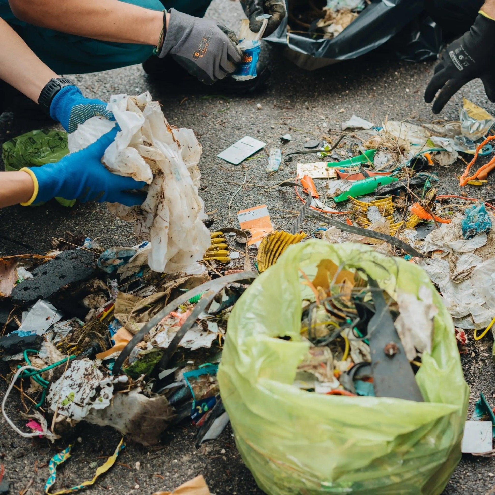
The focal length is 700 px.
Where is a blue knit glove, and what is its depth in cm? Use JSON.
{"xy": [84, 178], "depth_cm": 110.9}
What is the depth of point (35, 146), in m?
1.412
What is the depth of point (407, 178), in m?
1.404
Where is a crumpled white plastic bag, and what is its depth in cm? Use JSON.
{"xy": [162, 177], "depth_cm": 113.9}
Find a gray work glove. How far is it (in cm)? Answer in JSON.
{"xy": [201, 47], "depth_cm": 138.9}
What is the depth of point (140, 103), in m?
1.134
